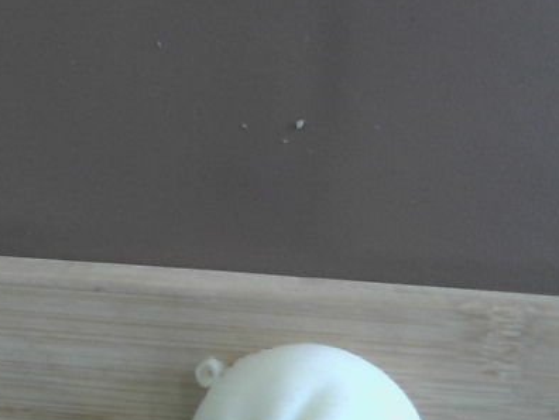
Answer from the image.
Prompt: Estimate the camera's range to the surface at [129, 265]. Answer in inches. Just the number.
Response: 6.9

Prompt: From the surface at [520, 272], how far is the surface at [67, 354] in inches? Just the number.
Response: 5.0

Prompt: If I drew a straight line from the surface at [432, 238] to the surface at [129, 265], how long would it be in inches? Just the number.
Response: 3.3

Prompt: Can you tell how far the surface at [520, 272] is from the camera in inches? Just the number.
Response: 7.3

